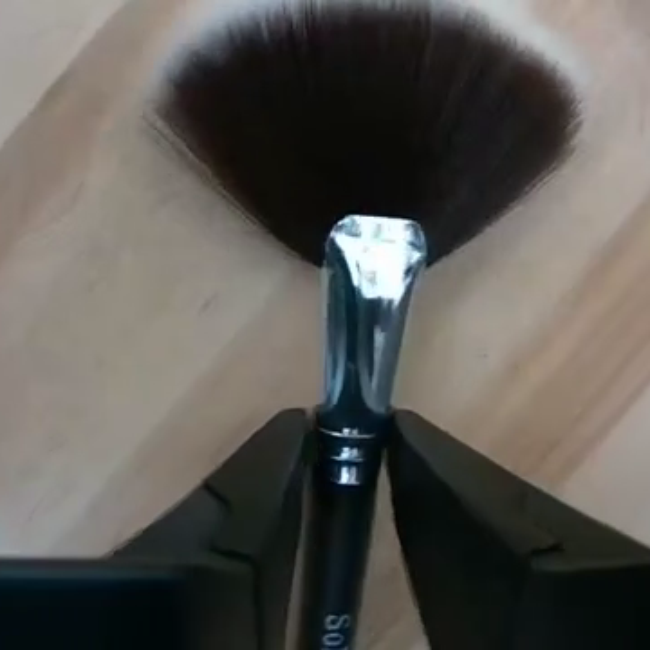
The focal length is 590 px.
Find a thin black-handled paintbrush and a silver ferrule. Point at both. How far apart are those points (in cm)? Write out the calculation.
Thin black-handled paintbrush: pixel (389, 109), depth ≈ 8.8 cm
Silver ferrule: pixel (378, 250), depth ≈ 8.4 cm
Offset in the image plane ≈ 2.2 cm
Depth offset = 8.8 − 8.4 = 0.4 cm
Straight-line distance = √(offset in the image plane² + depth offset²) = √(2.2² + 0.4²) = 2.2 cm
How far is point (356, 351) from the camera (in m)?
0.087
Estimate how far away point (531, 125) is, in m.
0.093
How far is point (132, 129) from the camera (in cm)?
8.2
